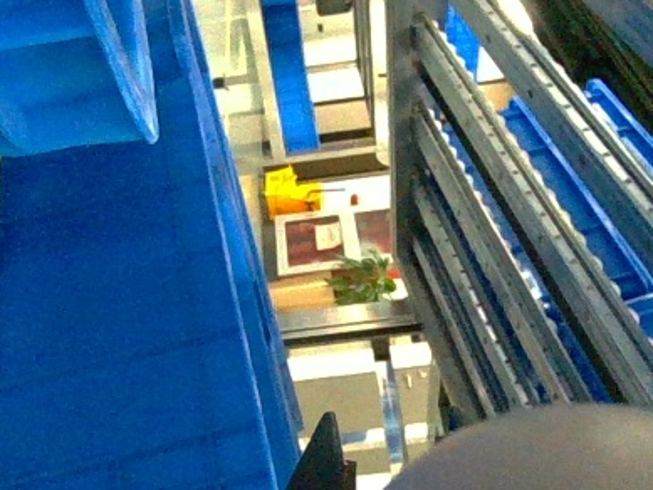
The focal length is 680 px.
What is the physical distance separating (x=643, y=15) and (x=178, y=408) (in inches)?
16.44

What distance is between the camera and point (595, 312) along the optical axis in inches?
26.55

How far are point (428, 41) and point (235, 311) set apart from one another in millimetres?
737

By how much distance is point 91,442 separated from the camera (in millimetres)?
348

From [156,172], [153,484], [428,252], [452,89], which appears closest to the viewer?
[153,484]

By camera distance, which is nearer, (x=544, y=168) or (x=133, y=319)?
(x=133, y=319)

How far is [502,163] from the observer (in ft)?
2.814

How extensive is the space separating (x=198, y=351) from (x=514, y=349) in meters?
0.702

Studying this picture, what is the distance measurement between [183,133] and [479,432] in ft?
1.487

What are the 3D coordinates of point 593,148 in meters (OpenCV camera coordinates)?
(0.248, -0.090, 0.634)

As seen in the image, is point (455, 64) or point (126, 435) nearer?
point (126, 435)

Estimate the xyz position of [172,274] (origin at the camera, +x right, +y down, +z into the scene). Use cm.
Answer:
(-9.6, 1.9, 42.2)

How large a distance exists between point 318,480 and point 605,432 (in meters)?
0.042

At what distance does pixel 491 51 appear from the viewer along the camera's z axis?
0.815m

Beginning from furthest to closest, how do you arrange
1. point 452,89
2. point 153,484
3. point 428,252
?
1. point 428,252
2. point 452,89
3. point 153,484

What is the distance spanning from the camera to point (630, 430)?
0.080 meters

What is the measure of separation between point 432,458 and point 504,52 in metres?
0.748

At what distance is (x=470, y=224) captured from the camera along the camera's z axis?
1046mm

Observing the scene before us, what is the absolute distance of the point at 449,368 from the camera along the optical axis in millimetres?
1251

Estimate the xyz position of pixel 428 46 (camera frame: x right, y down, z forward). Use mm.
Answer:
(152, -296, 1023)

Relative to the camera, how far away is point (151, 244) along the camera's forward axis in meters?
0.440

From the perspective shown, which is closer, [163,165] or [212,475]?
[212,475]

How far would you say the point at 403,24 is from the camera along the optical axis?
1.058m
